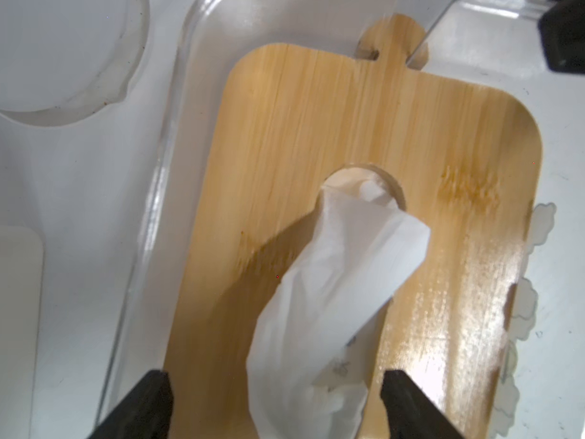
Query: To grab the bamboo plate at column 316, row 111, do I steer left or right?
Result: right
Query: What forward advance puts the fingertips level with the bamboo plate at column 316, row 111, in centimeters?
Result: 4.7
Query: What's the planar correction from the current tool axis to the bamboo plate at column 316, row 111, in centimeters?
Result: right 1.3, up 6.5
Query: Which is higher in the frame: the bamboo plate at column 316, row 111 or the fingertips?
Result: the bamboo plate at column 316, row 111
